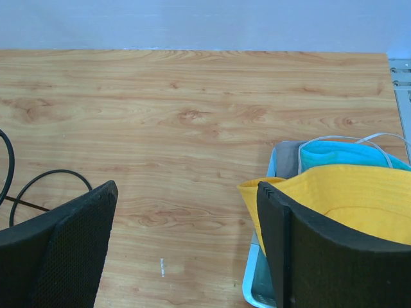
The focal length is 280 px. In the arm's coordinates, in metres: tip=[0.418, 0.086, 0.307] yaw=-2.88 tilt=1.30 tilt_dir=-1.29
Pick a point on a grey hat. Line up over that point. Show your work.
Grey hat: at (288, 157)
Spot straight below the gripper: (209, 246)
Error right in the image ≈ 0.103 m
Error up in the image ≈ 0.091 m
Image right, in the arm's axes = (cos(yaw), sin(yaw)) = (cos(-2.88), sin(-2.88)) = (-0.966, -0.259)
Image up, in the arm's axes = (-sin(yaw), cos(yaw)) = (0.259, -0.966)
Move = error right × image right + error up × image up = 0.103 × (-0.966, -0.259) + 0.091 × (0.259, -0.966) = (-0.076, -0.115) m
New position = tip + move = (0.418, 0.086) + (-0.076, -0.115) = (0.342, -0.029) m
Distance to move = √((-0.076)² + (-0.115)²) = 0.138 m
Lined up before moving (within 0.02 m)? 0.138 ≥ 0.02, so no
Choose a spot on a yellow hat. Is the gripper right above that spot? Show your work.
Yellow hat: at (378, 199)
Spot straight below the gripper: (209, 246)
Error right in the image ≈ 0.194 m
Error up in the image ≈ 0.036 m
Image right, in the arm's axes = (cos(yaw), sin(yaw)) = (cos(-2.88), sin(-2.88)) = (-0.966, -0.259)
Image up, in the arm's axes = (-sin(yaw), cos(yaw)) = (0.259, -0.966)
Move = error right × image right + error up × image up = 0.194 × (-0.966, -0.259) + 0.036 × (0.259, -0.966) = (-0.178, -0.085) m
New position = tip + move = (0.418, 0.086) + (-0.178, -0.085) = (0.240, 0.001) m
Distance to move = √((-0.178)² + (-0.085)²) = 0.197 m
Lined up (within 0.02 m)? 0.197 ≥ 0.02, so no
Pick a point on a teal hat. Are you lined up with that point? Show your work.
Teal hat: at (340, 155)
Spot straight below the gripper: (209, 246)
Error right in the image ≈ 0.156 m
Error up in the image ≈ 0.085 m
Image right, in the arm's axes = (cos(yaw), sin(yaw)) = (cos(-2.88), sin(-2.88)) = (-0.966, -0.259)
Image up, in the arm's axes = (-sin(yaw), cos(yaw)) = (0.259, -0.966)
Move = error right × image right + error up × image up = 0.156 × (-0.966, -0.259) + 0.085 × (0.259, -0.966) = (-0.129, -0.123) m
New position = tip + move = (0.418, 0.086) + (-0.129, -0.123) = (0.289, -0.037) m
Distance to move = √((-0.129)² + (-0.123)²) = 0.178 m
Lined up (within 0.02 m)? 0.178 ≥ 0.02, so no
